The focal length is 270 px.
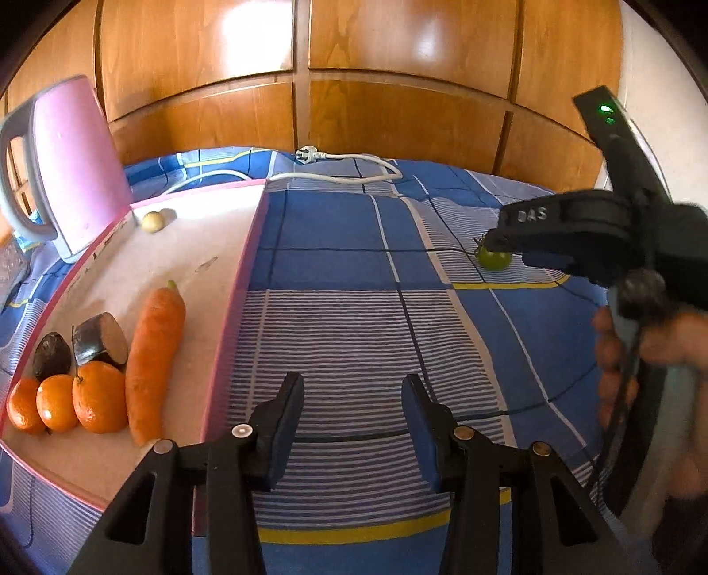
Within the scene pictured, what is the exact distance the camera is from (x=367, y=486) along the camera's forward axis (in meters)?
0.099

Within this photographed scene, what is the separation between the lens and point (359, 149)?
0.406 meters

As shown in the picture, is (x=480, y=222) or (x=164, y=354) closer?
(x=164, y=354)

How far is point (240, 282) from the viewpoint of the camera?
153 mm

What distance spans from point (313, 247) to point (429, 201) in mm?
165

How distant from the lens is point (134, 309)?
6.23 inches

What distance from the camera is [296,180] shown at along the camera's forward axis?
297 mm

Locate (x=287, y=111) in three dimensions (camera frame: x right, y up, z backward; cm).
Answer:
(-10.2, 31.2, -34.0)

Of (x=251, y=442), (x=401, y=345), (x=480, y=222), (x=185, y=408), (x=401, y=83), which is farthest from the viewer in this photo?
(x=401, y=83)

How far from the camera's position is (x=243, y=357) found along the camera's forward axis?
0.143m

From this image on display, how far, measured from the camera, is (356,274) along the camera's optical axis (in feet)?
0.663

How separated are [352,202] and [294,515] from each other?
275 mm

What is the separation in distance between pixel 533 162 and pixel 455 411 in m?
0.585

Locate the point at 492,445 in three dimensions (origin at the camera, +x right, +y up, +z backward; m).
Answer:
(0.044, -0.044, -0.070)

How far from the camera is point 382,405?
0.422 ft

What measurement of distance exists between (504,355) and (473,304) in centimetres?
4.8

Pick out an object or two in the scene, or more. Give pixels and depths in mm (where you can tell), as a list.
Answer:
- pink-rimmed tray (241, 283)
- white cable (340, 178)
- green fruit (495, 258)
- blue checked bedspread (345, 274): 201 mm
- wooden wardrobe (398, 89): 330 mm
